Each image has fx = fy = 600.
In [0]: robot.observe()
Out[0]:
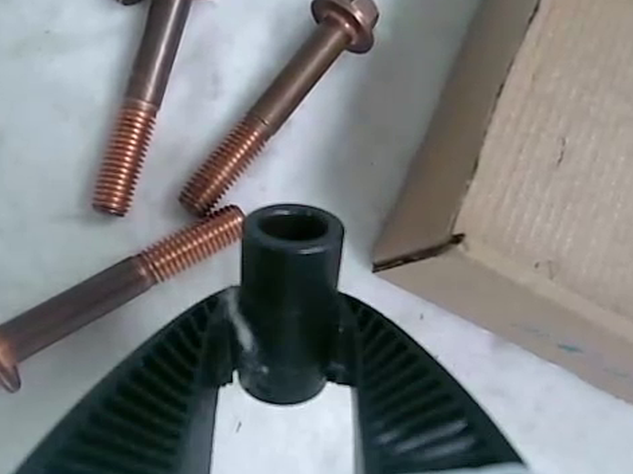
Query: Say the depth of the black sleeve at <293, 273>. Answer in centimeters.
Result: ~11.5 centimetres
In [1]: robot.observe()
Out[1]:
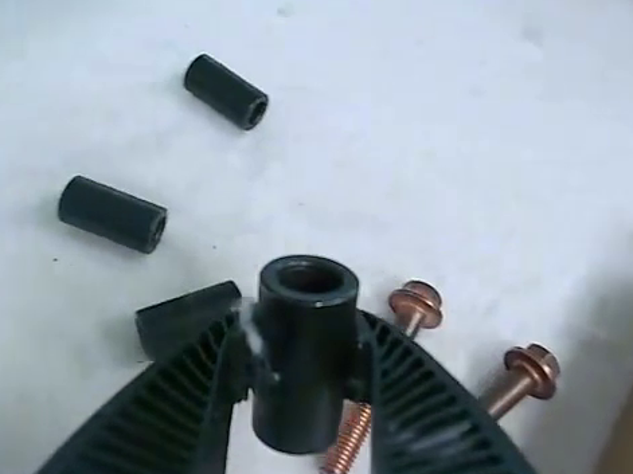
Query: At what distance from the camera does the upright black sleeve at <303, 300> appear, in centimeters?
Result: ~11.4 centimetres
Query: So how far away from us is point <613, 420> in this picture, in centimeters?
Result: ~23.3 centimetres
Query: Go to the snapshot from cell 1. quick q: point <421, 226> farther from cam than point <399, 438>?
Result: yes
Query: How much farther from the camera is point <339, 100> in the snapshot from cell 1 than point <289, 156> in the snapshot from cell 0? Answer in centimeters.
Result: 10.6 centimetres
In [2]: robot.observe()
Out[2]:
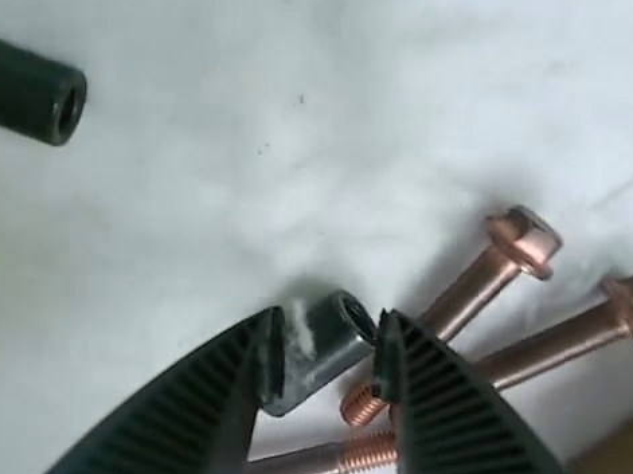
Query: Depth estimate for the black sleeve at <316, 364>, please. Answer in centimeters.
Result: ~16.1 centimetres
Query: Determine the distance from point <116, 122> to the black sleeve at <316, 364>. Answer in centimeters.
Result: ~8.0 centimetres
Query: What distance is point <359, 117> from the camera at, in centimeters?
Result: ~14.7 centimetres
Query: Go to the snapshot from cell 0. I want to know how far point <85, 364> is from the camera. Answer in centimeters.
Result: ~17.1 centimetres
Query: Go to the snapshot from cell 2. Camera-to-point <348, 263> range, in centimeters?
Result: ~16.3 centimetres
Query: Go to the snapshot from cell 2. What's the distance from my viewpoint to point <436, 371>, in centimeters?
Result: ~10.8 centimetres
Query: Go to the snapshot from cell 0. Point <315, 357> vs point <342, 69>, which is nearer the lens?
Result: point <315, 357>
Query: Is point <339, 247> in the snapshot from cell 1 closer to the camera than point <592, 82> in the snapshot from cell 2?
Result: no
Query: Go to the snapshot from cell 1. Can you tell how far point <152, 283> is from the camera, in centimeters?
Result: ~22.6 centimetres
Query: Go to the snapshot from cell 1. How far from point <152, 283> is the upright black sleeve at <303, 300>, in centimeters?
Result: ~12.7 centimetres
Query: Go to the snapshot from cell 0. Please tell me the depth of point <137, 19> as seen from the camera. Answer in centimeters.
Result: ~19.7 centimetres
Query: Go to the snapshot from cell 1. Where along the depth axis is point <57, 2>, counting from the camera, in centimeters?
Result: ~30.0 centimetres
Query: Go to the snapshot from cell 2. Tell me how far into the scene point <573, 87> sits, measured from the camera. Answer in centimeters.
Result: ~14.3 centimetres
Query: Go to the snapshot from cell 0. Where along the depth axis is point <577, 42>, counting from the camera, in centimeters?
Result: ~22.6 centimetres
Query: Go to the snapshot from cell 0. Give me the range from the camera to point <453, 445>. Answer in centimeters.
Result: ~9.2 centimetres
